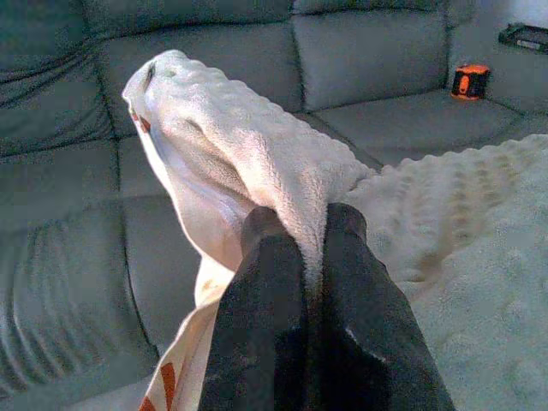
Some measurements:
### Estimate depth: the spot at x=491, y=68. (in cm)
108.5 centimeters.

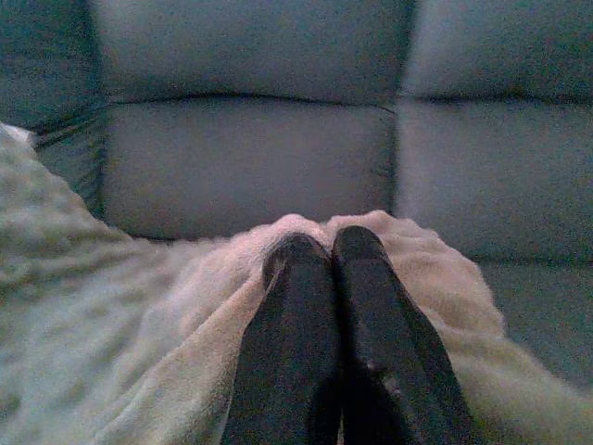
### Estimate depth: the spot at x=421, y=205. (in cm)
66.5 centimeters.

